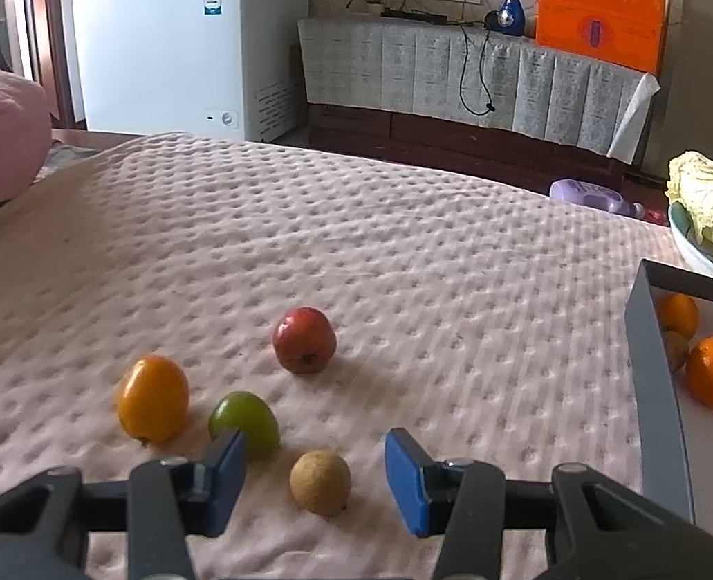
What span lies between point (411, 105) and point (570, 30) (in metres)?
0.621

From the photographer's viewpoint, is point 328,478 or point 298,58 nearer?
point 328,478

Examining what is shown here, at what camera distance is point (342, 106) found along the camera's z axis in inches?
71.69

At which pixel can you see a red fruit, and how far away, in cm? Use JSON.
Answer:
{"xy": [304, 339], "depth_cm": 24.0}

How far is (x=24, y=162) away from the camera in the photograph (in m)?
0.385

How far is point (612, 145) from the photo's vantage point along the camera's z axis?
58.90 inches

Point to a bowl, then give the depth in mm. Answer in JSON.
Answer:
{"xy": [694, 248], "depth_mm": 323}

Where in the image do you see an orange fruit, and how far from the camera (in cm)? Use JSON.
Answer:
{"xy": [153, 398], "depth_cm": 19.9}

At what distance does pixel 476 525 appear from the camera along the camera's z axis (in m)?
0.071

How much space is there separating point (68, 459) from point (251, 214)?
249 millimetres

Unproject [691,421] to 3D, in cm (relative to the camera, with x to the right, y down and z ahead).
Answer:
(17.9, 6.6, 22.4)

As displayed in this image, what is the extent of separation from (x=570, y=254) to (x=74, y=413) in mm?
349

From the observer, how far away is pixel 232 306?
0.295 metres

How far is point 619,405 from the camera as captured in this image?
0.787 feet

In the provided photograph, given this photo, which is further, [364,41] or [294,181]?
[364,41]

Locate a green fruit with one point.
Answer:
[243, 419]

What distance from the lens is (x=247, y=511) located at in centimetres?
18.3

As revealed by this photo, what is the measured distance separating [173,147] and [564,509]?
546 millimetres

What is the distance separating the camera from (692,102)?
1595 millimetres

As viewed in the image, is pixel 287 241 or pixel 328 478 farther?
pixel 287 241

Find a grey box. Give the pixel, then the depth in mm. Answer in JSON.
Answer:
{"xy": [660, 387], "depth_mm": 204}

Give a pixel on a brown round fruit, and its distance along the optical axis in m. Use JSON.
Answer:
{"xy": [319, 481], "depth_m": 0.179}

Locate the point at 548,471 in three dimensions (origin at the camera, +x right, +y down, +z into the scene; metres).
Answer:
(0.085, 0.078, 0.204)
